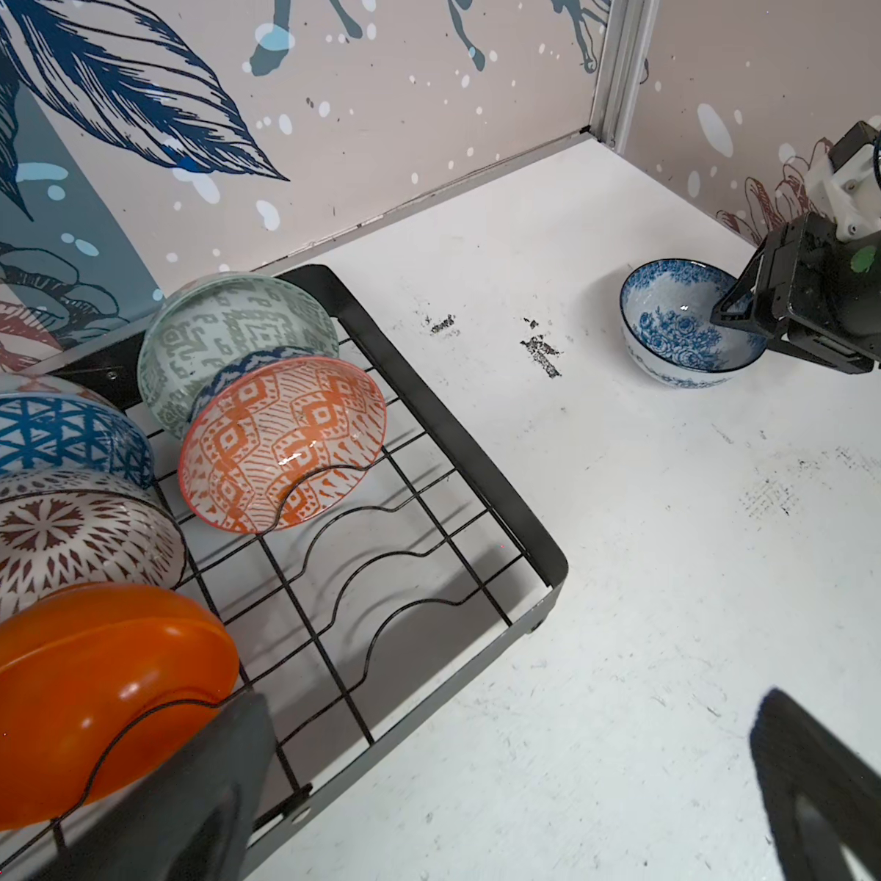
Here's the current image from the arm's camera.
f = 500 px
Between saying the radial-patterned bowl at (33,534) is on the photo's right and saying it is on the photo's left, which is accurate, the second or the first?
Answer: the second
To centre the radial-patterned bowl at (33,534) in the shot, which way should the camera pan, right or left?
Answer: left
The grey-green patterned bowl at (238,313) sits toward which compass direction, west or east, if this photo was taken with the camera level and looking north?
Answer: west
